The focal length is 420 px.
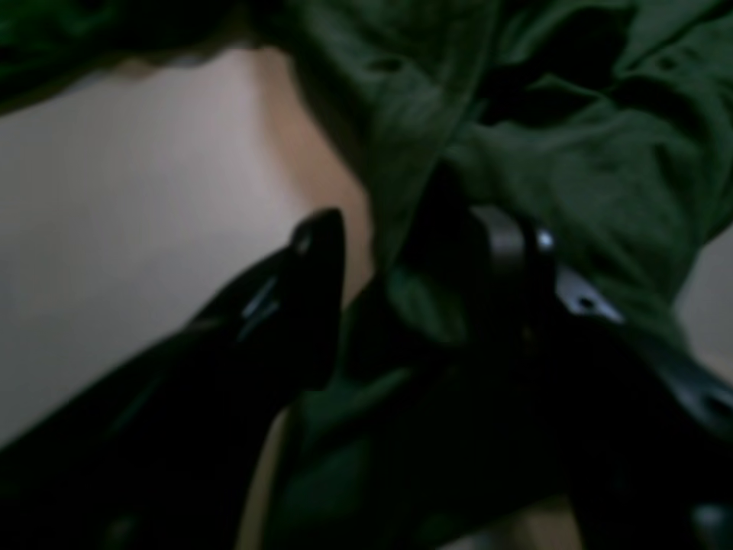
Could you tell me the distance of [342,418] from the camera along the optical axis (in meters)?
0.122

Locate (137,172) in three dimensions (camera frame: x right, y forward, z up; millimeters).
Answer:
(-83, 163, 38)

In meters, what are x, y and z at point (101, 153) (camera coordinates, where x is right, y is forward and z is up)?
(-0.097, 0.166, 0.045)

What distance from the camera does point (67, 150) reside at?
0.166 metres

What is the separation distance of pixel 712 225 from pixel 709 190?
2.2cm

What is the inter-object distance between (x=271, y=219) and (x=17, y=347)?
0.085 metres

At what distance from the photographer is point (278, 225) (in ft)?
0.509

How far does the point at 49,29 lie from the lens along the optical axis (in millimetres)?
178

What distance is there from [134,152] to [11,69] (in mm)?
60

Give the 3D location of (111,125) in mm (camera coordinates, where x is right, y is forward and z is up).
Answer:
(-96, 171, 57)

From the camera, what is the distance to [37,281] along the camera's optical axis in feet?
0.482

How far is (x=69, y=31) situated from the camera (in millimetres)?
178

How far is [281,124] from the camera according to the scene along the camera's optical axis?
0.565 feet

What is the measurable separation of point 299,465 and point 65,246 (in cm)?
10.8

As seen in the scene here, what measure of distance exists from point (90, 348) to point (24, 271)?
3.7cm

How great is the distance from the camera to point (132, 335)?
14.0cm

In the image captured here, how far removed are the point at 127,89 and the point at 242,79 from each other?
0.044 metres

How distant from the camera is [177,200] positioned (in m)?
0.159
